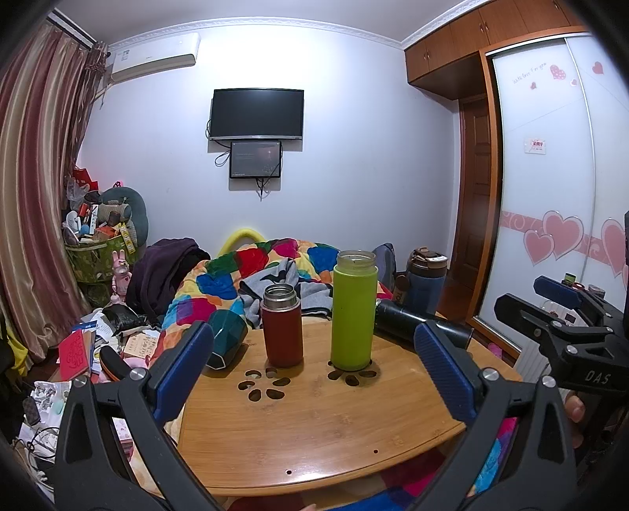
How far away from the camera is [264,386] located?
315 millimetres

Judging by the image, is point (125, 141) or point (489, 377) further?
point (125, 141)

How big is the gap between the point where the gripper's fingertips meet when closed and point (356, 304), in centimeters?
20.0

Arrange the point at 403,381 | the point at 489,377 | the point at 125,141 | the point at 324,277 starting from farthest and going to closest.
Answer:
the point at 125,141
the point at 324,277
the point at 403,381
the point at 489,377

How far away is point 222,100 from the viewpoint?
154.1 cm

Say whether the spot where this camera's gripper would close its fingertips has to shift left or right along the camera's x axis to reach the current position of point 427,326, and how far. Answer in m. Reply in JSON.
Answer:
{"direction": "right", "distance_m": 0.054}

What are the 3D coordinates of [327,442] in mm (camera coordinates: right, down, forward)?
(15, 219, 221)

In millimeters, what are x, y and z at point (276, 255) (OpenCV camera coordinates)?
(-161, 2, 1013)

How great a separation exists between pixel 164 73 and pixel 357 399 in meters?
2.50

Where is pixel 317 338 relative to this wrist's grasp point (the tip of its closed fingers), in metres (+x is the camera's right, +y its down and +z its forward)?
(0.006, 0.124, 0.312)

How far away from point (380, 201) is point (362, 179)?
0.28 m

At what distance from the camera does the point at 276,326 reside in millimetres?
336

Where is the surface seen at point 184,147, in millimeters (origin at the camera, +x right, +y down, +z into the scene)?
(-1066, -877, 1627)

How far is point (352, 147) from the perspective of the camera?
1.98 meters

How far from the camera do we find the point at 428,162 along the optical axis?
7.231 ft

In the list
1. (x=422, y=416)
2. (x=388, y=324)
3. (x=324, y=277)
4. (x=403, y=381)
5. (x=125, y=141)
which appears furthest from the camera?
(x=125, y=141)

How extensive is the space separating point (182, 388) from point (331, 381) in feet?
0.97

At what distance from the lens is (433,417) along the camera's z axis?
238 millimetres

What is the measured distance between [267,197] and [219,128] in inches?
28.19

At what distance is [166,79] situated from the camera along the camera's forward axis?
137.6cm

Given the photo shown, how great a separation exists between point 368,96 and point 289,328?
2264 mm

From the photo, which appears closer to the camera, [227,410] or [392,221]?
[227,410]

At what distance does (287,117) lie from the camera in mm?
1718

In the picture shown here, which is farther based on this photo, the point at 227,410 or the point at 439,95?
the point at 439,95

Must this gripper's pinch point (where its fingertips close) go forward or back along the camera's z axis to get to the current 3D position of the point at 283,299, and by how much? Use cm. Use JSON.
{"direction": "forward", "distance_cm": 20.3}

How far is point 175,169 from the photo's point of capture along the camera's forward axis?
5.431ft

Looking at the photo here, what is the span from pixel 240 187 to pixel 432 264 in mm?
1756
